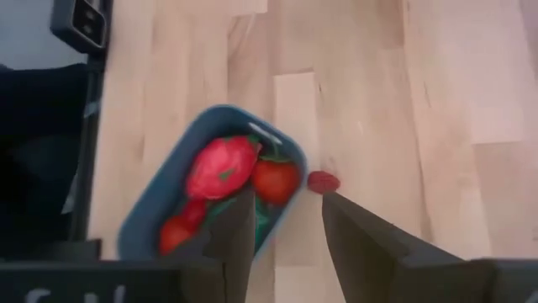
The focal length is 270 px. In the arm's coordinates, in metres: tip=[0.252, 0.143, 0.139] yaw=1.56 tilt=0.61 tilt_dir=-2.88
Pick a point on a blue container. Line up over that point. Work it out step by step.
Blue container: at (224, 120)
Going straight down, the gripper lands at: (308, 208)
Error right in the image ≈ -0.070 m
Error up in the image ≈ 0.076 m
Image right, in the arm's axes = (cos(yaw), sin(yaw)) = (cos(1.56), sin(1.56)) = (0.011, 1.000)
Image up, in the arm's axes = (-sin(yaw), cos(yaw)) = (-1.000, 0.011)
Move = error right * image right + error up * image up = -0.070 * (0.011, 1.000) + 0.076 * (-1.000, 0.011) = (-0.077, -0.069) m
Target = tip + move = (0.252, 0.143) + (-0.077, -0.069) = (0.175, 0.074) m
Distance to move = sqrt((-0.077)^2 + (-0.069)^2) = 0.103 m
Lined up already (within 0.02 m)? 0.103 >= 0.02, so no
